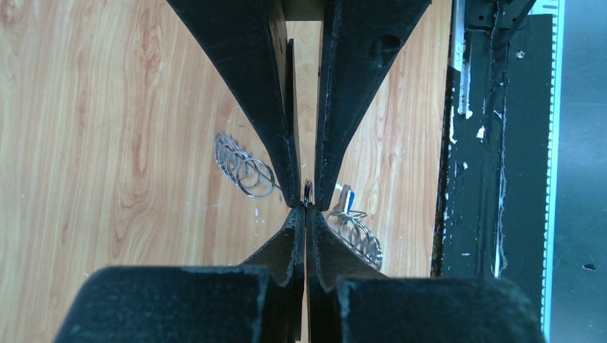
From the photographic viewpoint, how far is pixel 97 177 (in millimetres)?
375

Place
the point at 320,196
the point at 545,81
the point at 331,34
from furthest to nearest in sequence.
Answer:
1. the point at 545,81
2. the point at 320,196
3. the point at 331,34

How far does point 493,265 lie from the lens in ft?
1.179

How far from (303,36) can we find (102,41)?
25.2 centimetres

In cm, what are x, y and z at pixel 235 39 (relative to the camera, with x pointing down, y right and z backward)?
(-3.1, -1.7, -7.2)

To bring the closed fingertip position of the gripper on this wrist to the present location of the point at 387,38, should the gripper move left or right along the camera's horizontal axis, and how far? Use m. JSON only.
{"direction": "right", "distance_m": 0.020}

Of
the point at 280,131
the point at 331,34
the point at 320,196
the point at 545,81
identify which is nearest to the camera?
the point at 331,34

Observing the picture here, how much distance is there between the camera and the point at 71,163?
0.377 m

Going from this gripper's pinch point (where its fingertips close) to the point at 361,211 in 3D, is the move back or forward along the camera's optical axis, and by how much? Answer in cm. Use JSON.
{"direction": "forward", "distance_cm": 21.9}

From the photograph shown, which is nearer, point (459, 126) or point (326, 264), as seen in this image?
point (326, 264)

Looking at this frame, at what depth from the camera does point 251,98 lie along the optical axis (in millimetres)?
88

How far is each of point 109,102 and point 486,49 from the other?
468 millimetres

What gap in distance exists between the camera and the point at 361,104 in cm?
9.1

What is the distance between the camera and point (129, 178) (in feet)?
1.229

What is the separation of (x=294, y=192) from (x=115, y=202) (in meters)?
0.338

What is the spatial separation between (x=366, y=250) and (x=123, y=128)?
1.082ft

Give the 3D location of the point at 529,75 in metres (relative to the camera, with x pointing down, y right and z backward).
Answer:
(-0.120, 0.265, -0.368)

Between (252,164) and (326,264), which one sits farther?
(252,164)

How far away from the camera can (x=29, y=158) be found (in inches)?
14.88

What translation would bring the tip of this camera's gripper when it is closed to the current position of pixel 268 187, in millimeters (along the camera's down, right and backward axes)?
(-2, -47, -222)

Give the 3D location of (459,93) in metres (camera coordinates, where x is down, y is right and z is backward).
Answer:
(-0.099, 0.182, -0.373)

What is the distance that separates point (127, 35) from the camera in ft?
1.257

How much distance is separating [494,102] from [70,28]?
0.533 metres

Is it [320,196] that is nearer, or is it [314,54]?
[320,196]

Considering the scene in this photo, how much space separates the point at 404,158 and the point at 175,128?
280 millimetres

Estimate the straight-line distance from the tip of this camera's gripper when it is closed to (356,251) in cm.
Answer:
23.5

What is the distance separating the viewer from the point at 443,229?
0.367 m
